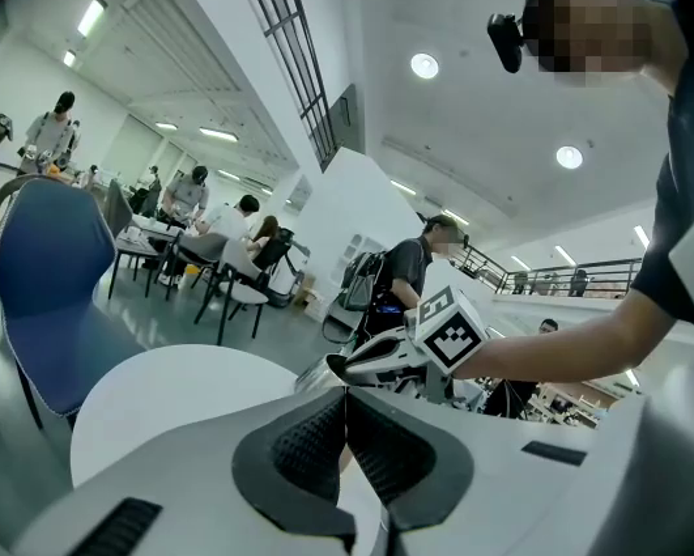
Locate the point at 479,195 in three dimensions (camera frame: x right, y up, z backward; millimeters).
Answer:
(4950, 3174, -6407)

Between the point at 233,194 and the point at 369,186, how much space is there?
21.024 ft

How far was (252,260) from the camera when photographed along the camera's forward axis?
7.984 feet

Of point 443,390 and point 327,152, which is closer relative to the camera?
point 443,390

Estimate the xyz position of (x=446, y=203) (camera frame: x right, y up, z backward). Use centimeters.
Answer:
(443.5, 339.4, -810.3)

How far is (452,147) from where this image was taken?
533.7 cm

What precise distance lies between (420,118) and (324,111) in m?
3.219

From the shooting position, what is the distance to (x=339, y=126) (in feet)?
21.880

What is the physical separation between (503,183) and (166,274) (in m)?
8.542

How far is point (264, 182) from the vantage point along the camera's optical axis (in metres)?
6.932

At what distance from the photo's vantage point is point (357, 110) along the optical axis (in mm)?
4954

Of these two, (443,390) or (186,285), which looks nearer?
(443,390)

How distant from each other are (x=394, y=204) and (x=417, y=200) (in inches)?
197.21

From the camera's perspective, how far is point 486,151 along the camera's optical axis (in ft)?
15.288

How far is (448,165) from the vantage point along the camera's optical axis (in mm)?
6152

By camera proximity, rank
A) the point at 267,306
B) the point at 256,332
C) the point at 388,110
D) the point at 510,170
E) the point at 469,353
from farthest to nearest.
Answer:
the point at 388,110 → the point at 510,170 → the point at 267,306 → the point at 256,332 → the point at 469,353

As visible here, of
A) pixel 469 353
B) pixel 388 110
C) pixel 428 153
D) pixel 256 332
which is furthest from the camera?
pixel 428 153

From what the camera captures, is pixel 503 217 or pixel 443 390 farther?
pixel 503 217

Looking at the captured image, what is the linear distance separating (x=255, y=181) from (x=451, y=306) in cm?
862.9

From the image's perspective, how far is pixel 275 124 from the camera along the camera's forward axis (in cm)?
250.7

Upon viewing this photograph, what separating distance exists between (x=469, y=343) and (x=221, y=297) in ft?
9.630

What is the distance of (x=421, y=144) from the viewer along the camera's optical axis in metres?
6.020

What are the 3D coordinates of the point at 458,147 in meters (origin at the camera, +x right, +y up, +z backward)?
(3.498, 4.207, -5.216)
